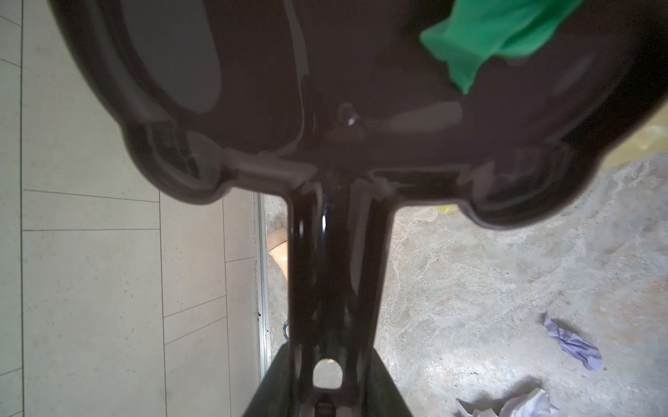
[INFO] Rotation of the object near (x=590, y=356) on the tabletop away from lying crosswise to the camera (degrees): 36
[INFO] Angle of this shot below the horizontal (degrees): 72
